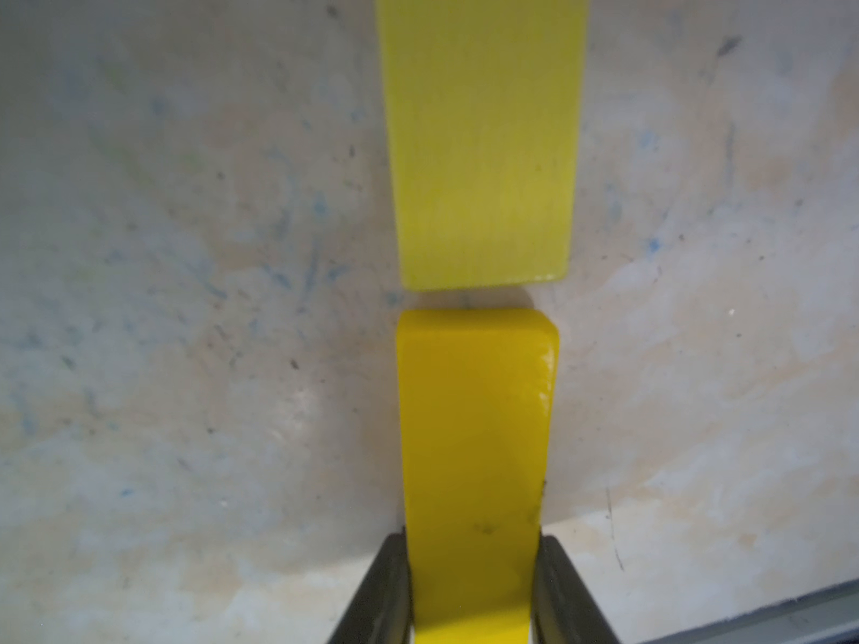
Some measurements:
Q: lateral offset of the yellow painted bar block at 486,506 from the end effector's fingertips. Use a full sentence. Seen from the wrist camera, the yellow painted bar block at 486,506 is offset from the fingertips by 0.5 cm to the right.
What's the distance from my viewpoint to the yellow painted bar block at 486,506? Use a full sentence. In camera coordinates, the yellow painted bar block at 486,506 has a depth of 7.4 cm.
